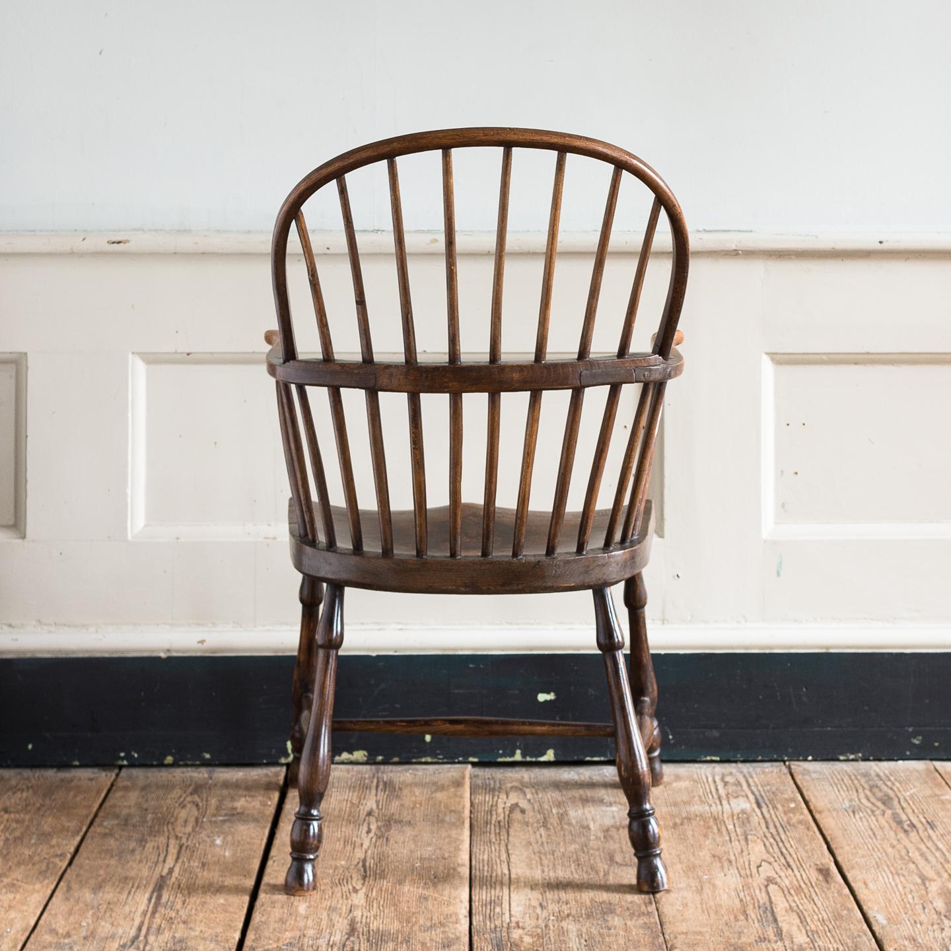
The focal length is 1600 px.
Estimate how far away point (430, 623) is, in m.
2.599
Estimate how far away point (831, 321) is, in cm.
256.3
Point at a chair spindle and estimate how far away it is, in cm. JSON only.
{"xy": [496, 360], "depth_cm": 195.2}
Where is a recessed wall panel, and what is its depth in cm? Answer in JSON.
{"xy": [205, 447], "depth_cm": 257.2}
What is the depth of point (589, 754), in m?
2.569
